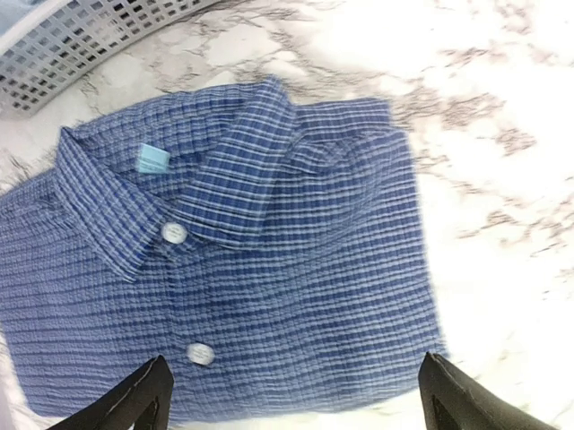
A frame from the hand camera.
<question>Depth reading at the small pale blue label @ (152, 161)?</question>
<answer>17.3 cm.</answer>
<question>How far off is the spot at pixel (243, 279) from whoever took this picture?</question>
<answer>17.3 cm.</answer>
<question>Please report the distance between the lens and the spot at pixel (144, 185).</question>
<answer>17.0 cm.</answer>
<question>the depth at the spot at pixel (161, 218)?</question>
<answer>16.5 cm.</answer>
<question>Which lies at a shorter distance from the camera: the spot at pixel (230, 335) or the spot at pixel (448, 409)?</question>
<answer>The spot at pixel (448, 409).</answer>
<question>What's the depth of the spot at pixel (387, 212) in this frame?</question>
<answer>18.3 cm.</answer>
